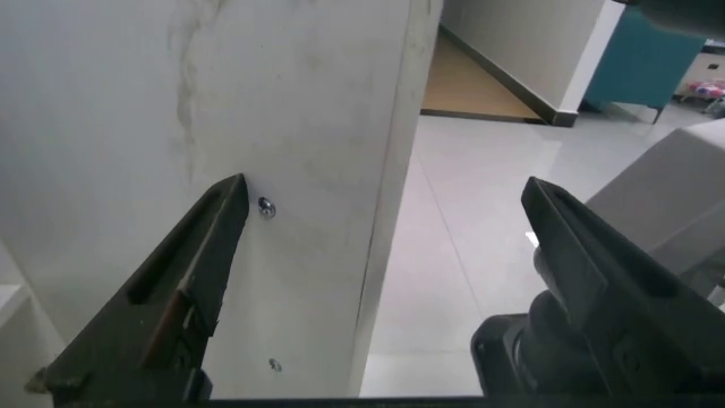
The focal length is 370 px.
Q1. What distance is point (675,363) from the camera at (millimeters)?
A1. Point (675,363) sits about 66 mm away.

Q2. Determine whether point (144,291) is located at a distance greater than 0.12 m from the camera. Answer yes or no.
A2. no

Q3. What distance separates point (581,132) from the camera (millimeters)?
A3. Point (581,132) sits about 2003 mm away.

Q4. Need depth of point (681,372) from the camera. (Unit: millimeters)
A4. 65 mm from the camera.

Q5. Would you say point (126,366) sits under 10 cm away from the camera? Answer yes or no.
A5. yes

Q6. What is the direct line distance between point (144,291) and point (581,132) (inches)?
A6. About 92 in.

